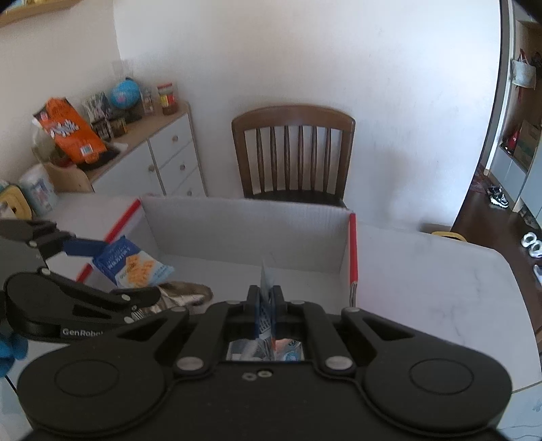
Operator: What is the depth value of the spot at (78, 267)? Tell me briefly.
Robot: Roughly 36.3 cm from the viewpoint.
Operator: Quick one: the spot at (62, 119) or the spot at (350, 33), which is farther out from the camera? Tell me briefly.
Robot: The farther one is the spot at (350, 33).
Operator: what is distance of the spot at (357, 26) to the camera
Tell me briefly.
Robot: The spot at (357, 26) sits about 60.0 cm away.
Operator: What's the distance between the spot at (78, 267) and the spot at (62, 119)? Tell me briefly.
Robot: It's about 39.4 cm.
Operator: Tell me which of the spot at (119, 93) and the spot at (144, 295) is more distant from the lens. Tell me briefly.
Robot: The spot at (119, 93) sits farther back.
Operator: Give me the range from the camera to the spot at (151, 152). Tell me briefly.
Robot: It's about 79.0 cm away.
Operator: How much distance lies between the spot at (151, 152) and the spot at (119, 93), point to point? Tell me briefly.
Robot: Estimated: 37.4 cm.
